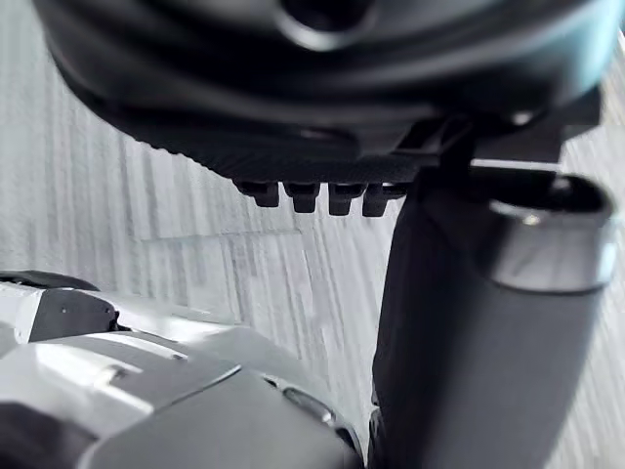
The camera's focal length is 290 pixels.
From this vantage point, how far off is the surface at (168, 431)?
That's 83 mm.
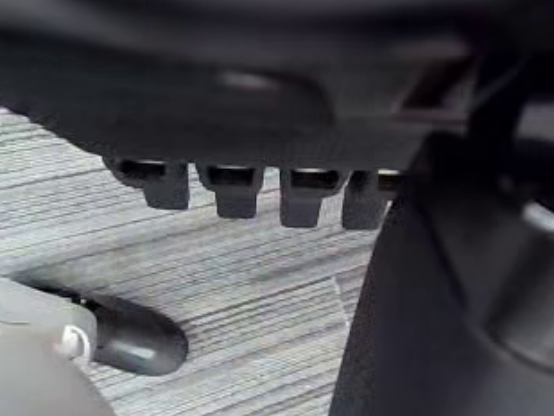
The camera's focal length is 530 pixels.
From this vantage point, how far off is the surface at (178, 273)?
That's 561 mm.
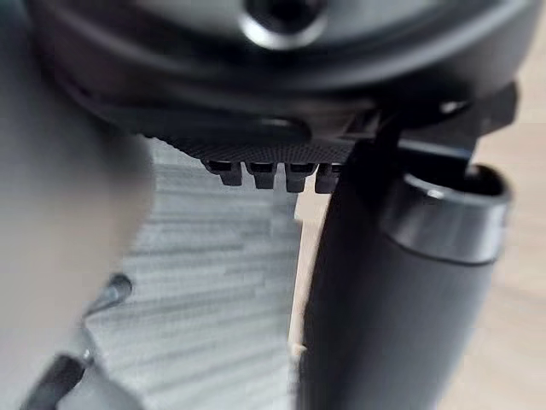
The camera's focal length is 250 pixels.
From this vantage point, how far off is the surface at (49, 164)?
That's 73 mm.
